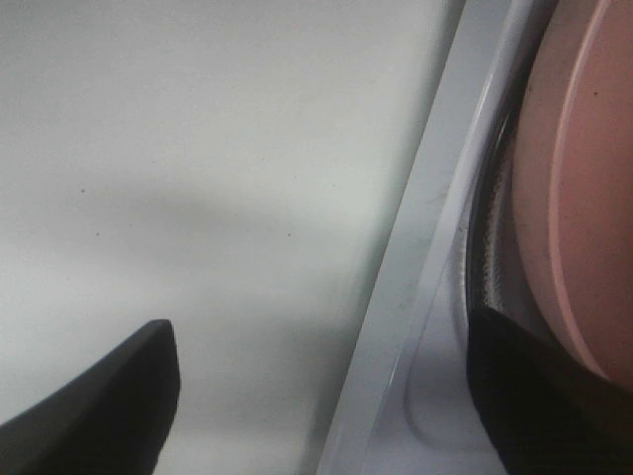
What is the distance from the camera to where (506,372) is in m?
0.097

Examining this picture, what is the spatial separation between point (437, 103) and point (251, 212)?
0.084 metres

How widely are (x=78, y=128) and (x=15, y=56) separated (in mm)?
28

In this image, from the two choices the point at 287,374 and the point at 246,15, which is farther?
the point at 287,374

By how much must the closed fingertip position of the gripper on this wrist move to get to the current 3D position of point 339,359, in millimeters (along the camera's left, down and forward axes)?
(-11, 33, 108)

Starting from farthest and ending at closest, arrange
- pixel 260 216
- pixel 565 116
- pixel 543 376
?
pixel 260 216 → pixel 565 116 → pixel 543 376

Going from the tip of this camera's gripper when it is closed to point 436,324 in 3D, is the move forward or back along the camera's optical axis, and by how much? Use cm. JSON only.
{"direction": "forward", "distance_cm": 5.5}

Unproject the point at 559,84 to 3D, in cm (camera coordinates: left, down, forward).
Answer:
(-6.5, -3.6, 13.4)

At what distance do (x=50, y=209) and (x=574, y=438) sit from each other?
0.171 m

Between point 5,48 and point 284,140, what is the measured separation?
9.7 cm

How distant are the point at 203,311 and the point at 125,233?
0.045 metres

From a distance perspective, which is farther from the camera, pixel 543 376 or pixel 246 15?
pixel 246 15

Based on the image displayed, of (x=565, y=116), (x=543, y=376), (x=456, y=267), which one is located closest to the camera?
(x=543, y=376)

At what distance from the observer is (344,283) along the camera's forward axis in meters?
0.219

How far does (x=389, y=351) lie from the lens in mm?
174

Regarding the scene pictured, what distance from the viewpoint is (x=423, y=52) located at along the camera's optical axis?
0.670ft

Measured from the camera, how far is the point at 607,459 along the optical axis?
0.225 feet

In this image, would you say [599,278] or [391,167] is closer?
[599,278]

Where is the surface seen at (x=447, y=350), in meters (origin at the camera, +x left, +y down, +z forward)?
(-0.047, 0.047, 0.180)

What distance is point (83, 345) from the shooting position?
7.53 inches

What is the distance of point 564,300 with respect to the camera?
13.6 centimetres

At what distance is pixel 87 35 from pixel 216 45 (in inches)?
1.68

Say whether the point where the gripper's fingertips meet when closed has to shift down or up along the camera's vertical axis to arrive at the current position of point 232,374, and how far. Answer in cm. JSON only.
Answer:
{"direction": "down", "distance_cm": 3.6}

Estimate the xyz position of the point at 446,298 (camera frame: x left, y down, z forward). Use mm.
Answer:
(-45, 27, 173)

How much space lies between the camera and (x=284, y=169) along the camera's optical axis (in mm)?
199

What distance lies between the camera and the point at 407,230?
182 millimetres

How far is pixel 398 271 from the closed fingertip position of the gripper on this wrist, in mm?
69
